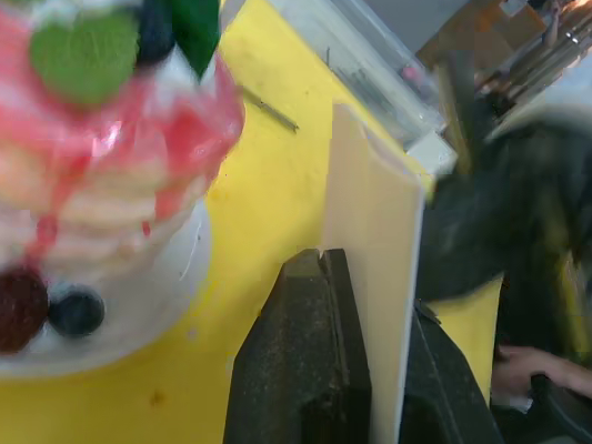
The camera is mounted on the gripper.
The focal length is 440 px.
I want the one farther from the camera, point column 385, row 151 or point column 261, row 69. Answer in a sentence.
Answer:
My answer is point column 261, row 69.
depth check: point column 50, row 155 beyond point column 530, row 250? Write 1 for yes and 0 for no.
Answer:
0
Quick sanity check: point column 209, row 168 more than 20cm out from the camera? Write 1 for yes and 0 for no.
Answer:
0
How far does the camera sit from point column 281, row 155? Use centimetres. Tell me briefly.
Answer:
About 25.2cm from the camera.
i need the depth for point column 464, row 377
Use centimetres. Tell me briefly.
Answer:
6.3cm from the camera.
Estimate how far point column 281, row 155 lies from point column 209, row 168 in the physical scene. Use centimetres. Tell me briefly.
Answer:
~14.3cm
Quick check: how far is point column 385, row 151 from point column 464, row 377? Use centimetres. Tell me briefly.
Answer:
3.5cm
